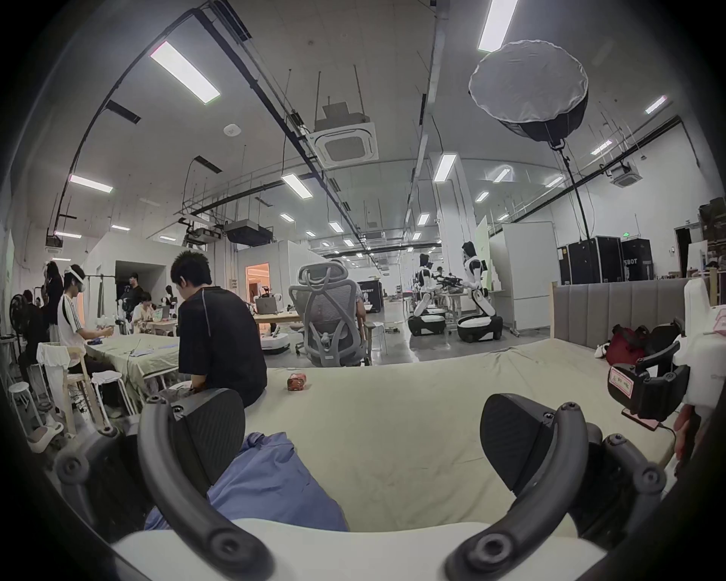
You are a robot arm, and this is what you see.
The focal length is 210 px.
| the surface at (287, 249) camera range (m) | 5.91 |
| farthest of the surface at (359, 250) and the surface at (256, 360) | surface at (359, 250) |
| camera range to the surface at (308, 316) (m) | 1.46 |
